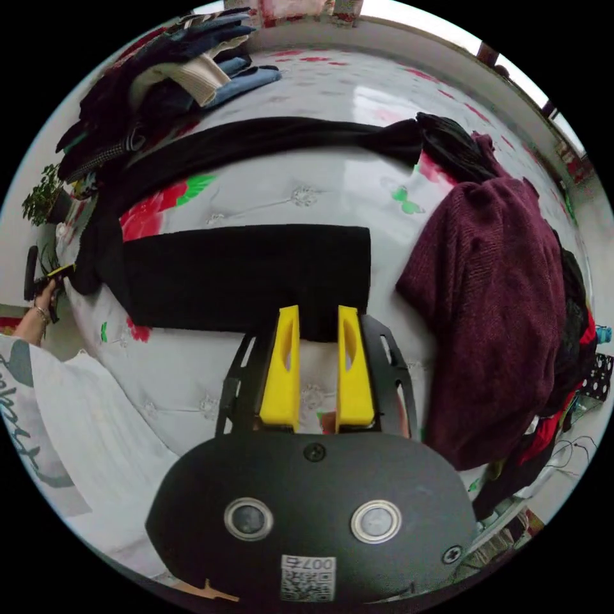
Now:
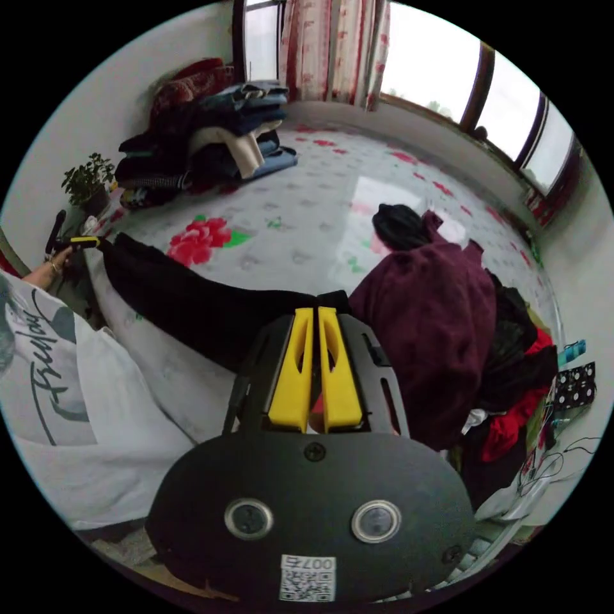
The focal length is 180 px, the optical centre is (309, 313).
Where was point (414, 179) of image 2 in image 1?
[441, 96]
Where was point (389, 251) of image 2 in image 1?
[449, 181]
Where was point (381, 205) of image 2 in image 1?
[421, 115]
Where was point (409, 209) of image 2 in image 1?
[458, 124]
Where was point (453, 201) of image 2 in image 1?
[492, 129]
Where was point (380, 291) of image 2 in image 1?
[462, 253]
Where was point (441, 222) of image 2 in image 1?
[493, 149]
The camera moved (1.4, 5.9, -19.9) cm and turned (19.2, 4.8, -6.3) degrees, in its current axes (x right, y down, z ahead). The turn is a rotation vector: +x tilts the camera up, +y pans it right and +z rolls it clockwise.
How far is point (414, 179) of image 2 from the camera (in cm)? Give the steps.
Same point in image 1: (441, 96)
Lens distortion: too large to triangulate
Depth ≈ 77.7 cm
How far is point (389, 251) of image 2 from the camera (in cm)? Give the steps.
Same point in image 1: (449, 181)
Lens distortion: too large to triangulate
Depth ≈ 50.4 cm
